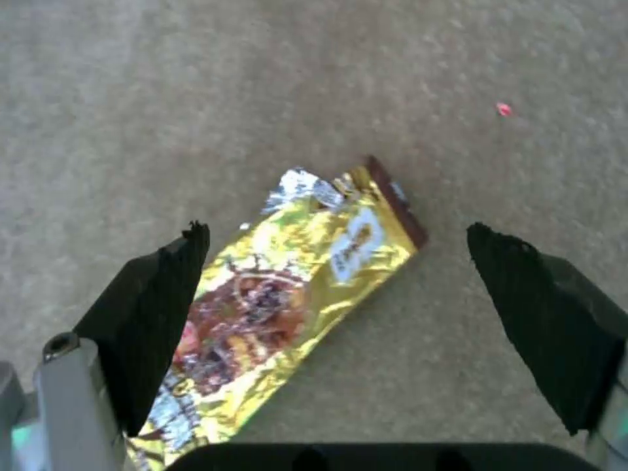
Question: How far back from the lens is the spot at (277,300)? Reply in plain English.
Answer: The spot at (277,300) has a depth from the camera of 0.186 meters.

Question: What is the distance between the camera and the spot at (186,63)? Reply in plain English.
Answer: From the lens, the spot at (186,63) is about 0.208 meters away.

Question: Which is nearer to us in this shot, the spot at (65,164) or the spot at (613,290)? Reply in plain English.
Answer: Out of the spot at (65,164) and the spot at (613,290), closest to the camera is the spot at (613,290).

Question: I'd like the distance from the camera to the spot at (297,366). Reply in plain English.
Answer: Along the camera's viewing axis, the spot at (297,366) is 0.193 meters out.

